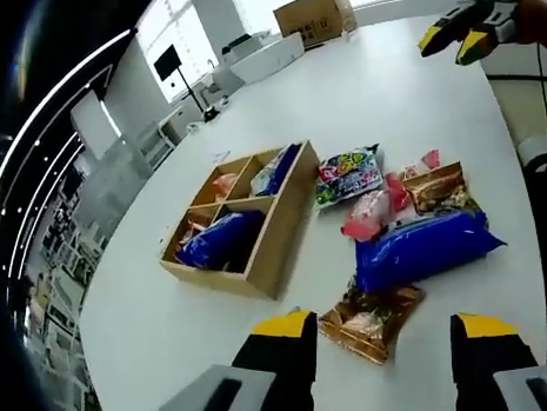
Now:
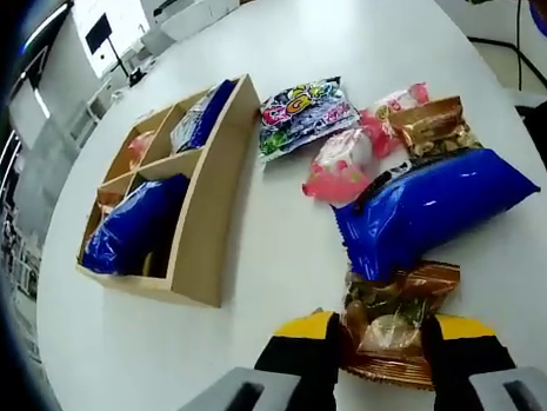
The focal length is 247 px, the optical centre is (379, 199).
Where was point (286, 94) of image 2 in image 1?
[336, 159]
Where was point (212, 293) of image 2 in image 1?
[272, 290]
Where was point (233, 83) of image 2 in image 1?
[297, 146]
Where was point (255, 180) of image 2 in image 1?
[311, 221]
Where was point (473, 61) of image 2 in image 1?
[491, 121]
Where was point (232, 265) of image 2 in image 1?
[289, 274]
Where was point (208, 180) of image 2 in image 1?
[278, 218]
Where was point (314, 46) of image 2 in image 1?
[364, 108]
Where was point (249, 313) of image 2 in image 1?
[295, 305]
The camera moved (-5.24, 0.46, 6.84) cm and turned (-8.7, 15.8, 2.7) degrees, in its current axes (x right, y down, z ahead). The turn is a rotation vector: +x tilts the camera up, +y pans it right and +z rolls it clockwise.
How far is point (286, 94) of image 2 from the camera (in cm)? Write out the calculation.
Same point in image 1: (336, 159)
Lens distortion: too large to triangulate
Estimated depth ≈ 19.7 cm
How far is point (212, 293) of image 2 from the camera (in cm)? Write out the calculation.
Same point in image 1: (272, 290)
Lens distortion: too large to triangulate
Estimated depth ≈ 12.2 cm
